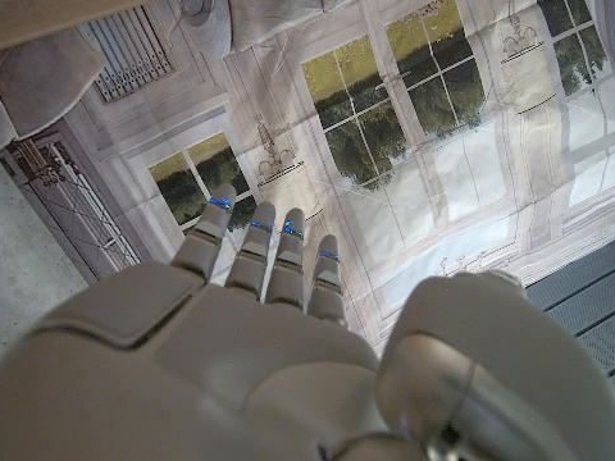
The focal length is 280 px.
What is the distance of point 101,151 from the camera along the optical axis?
0.530 m

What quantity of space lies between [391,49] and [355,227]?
1.146 ft

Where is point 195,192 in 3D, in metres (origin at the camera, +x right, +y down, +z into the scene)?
(-0.235, -0.072, 0.590)

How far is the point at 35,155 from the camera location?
49.5 centimetres

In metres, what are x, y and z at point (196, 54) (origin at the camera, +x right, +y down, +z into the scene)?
(-0.210, -0.305, 0.541)

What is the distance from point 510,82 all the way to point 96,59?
81.9cm

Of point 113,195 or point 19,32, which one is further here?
point 113,195

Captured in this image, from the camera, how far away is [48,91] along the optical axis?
48.1 cm

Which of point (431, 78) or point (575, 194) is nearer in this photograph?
point (431, 78)

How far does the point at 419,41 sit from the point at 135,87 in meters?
0.570

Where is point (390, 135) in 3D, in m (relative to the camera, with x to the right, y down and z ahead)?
(0.175, -0.187, 0.619)

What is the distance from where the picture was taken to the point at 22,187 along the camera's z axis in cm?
50.3

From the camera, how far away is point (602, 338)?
54.87 inches

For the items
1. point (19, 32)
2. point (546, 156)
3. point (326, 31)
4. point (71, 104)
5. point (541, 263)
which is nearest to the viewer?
point (19, 32)

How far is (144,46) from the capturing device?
0.518m

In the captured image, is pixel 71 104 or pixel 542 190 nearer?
pixel 71 104

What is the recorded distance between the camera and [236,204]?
2.030ft

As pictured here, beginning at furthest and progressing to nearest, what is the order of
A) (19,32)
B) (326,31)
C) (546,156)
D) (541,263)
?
(541,263) > (546,156) > (326,31) > (19,32)

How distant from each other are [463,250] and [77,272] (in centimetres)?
86.6

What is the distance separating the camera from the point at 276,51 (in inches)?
22.37

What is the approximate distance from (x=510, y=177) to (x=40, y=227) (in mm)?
996

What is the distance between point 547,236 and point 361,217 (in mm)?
536

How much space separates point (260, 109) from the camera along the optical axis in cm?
58.7
